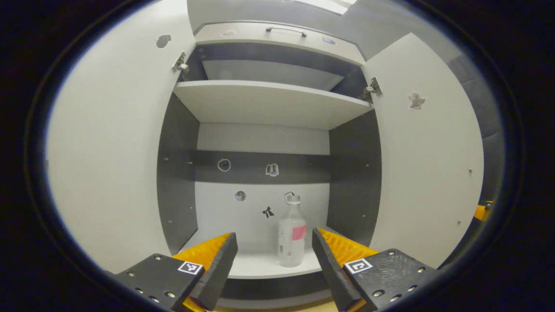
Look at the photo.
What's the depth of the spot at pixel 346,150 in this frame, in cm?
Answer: Roughly 48.3 centimeters from the viewpoint.
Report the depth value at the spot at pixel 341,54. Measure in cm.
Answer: Looks like 33.4 centimeters.
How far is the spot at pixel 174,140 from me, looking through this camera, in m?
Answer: The depth is 0.307 meters.
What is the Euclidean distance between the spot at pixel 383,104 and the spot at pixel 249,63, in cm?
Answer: I get 41.0 centimeters.
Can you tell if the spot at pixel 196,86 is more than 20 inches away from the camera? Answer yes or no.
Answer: No.
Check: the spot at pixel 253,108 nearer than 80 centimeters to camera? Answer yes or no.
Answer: Yes.
